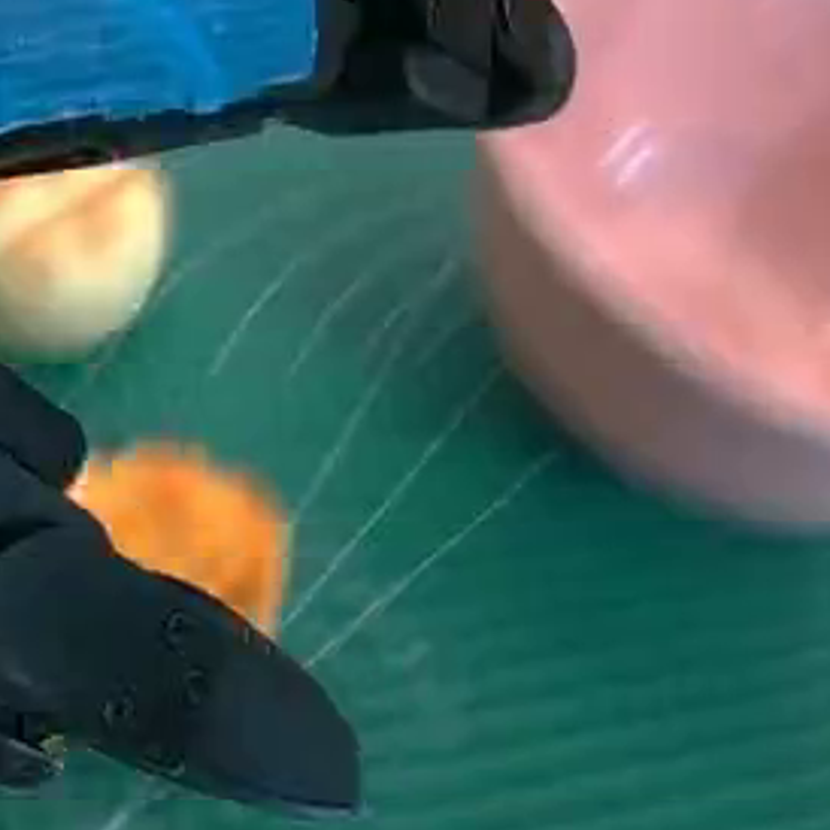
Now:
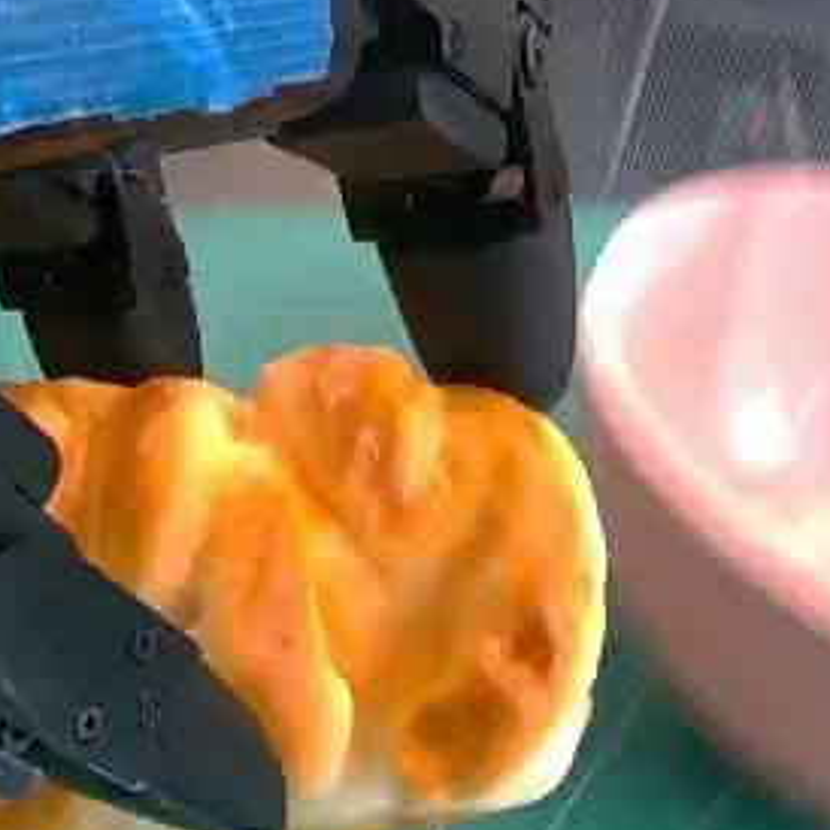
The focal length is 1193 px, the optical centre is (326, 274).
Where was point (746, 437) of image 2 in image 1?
[617, 163]
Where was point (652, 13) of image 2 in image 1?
out of view
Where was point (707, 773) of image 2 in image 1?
[543, 434]
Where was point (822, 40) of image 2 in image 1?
out of view
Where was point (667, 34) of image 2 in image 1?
out of view
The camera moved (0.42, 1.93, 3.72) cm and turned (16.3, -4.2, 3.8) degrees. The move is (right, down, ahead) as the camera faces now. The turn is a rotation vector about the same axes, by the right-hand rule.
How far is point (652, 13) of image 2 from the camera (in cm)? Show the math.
Same point in image 1: out of view, so can't triangulate
Depth ≈ 140.6 cm
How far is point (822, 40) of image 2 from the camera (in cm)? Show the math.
Same point in image 1: out of view, so can't triangulate
Depth ≈ 139.4 cm
